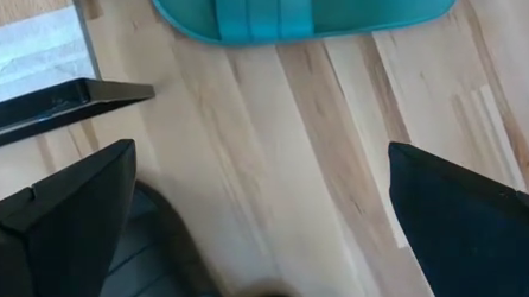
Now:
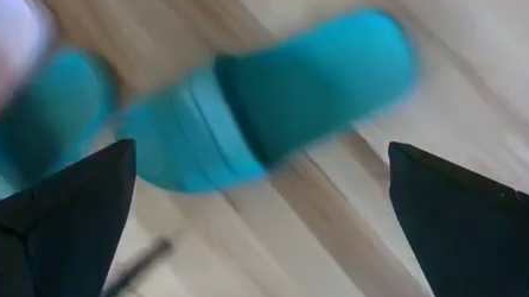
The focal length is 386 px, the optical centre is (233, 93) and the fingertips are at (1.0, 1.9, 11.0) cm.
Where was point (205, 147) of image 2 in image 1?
out of view
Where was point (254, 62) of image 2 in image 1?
out of view
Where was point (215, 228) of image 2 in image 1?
[207, 86]
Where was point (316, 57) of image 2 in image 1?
out of view
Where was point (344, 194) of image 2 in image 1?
[343, 91]
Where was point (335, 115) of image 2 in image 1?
[372, 15]
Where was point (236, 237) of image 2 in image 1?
[226, 101]
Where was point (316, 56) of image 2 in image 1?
out of view
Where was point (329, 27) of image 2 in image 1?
out of view
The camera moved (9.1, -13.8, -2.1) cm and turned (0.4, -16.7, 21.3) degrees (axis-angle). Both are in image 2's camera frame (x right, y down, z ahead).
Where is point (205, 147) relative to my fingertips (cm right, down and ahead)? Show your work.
Match in image 1: out of view, so can't triangulate
Estimated depth ≈ 29.5 cm
Right of the camera = (x − centre x) × depth ÷ focal length = (205 − 233) × 29.5 ÷ 386 = -2.1 cm
Down from the camera = (y − centre y) × depth ÷ focal length = (147 − 93) × 29.5 ÷ 386 = 4.1 cm
From the fingertips = (right, down, depth) − fingertips = (-2.1, 4.1, 29.5) − (1.0, 1.9, 11.0) = (-3.1, 2.2, 18.5) cm
Would closing now pinch that exact spot? no
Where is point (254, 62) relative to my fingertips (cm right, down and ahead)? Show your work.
Match in image 1: out of view, so can't triangulate
Estimated depth ≈ 31.5 cm
Right of the camera = (x − centre x) × depth ÷ focal length = (254 − 233) × 31.5 ÷ 386 = 1.7 cm
Down from the camera = (y − centre y) × depth ÷ focal length = (62 − 93) × 31.5 ÷ 386 = -2.5 cm
From the fingertips = (right, down, depth) − fingertips = (1.7, -2.5, 31.5) − (1.0, 1.9, 11.0) = (0.7, -4.4, 20.5) cm
Would closing now pinch that exact spot? no
